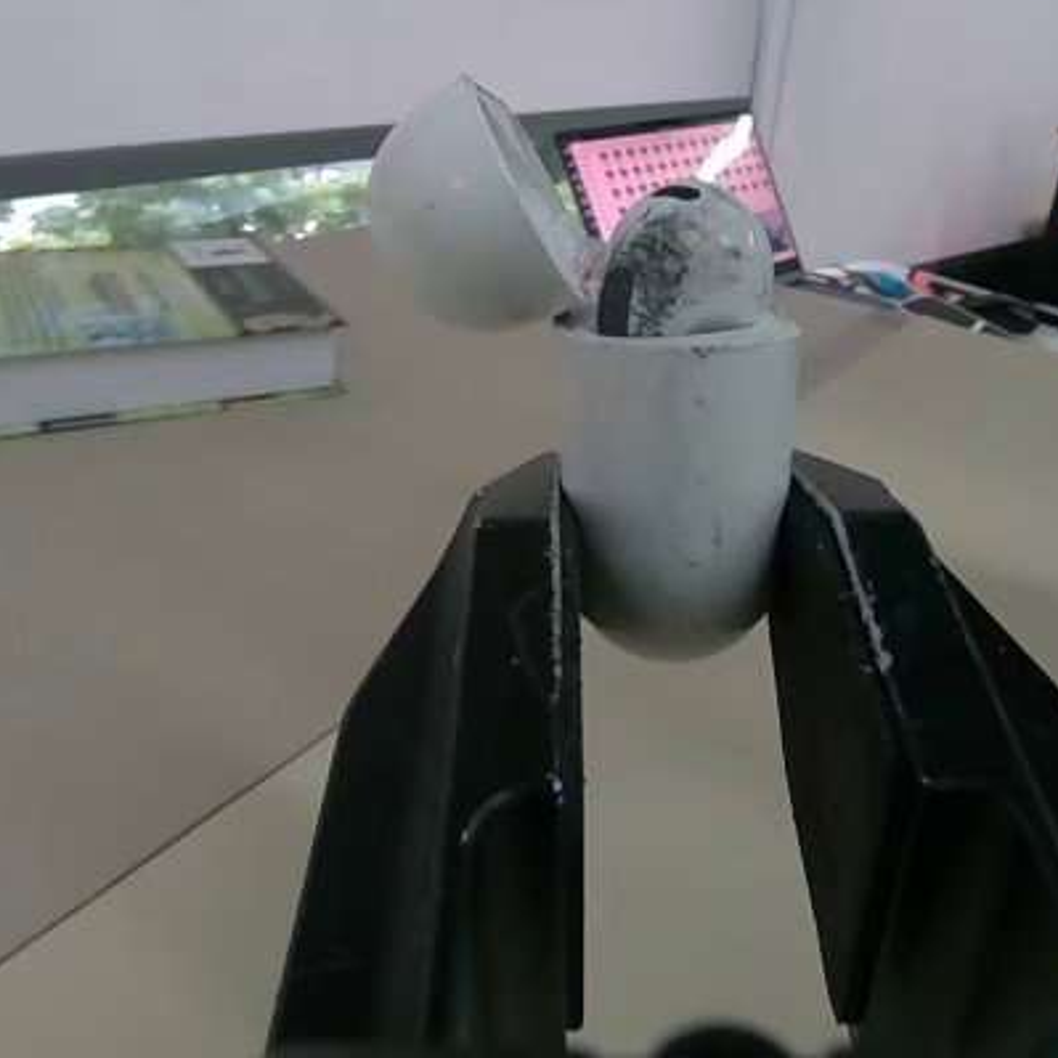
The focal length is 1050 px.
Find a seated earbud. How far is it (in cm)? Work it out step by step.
Pixel: (661, 261)
Opposite edges: (605, 259), (770, 259)
Size in the image = 770 − 605 = 165 px
True size ≈ 1.3 cm
Distance = focal length × true size ÷ size in the image = 1050 × 1.3 ÷ 165 = 8.3 cm
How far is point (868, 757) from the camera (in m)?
0.06
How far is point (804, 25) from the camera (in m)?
1.12
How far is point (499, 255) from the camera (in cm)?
8.4
